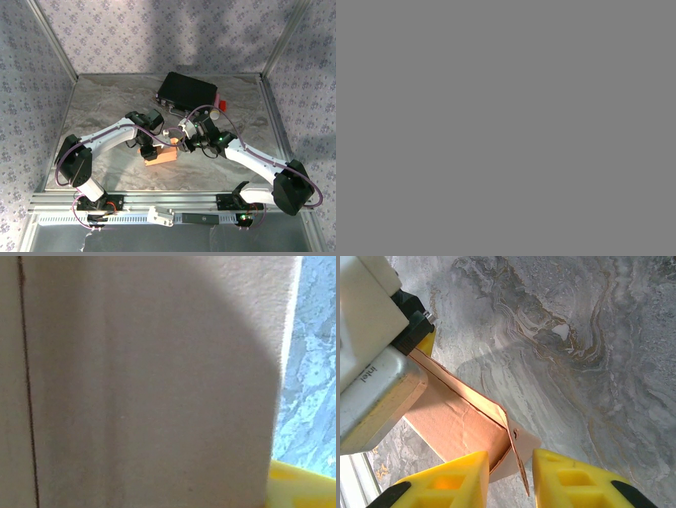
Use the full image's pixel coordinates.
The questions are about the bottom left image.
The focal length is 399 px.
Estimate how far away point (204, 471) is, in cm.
6.4
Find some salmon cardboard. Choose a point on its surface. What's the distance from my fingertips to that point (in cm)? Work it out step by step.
Where the fingertips would meet: pixel (150, 478), depth ≈ 9.3 cm
Salmon cardboard: pixel (150, 339), depth ≈ 5.7 cm
Forward = object depth − fingertip depth = 5.7 − 9.3 = -3.6 cm
Right of the fingertips ≈ 0.0 cm
Down from the fingertips ≈ -3.4 cm
Total distance = √(forward² + right² + down²) = √((-3.6)² + 0.0² + (-3.4)²) = 5.0 cm
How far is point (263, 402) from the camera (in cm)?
6.2
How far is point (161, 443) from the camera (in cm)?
6.2
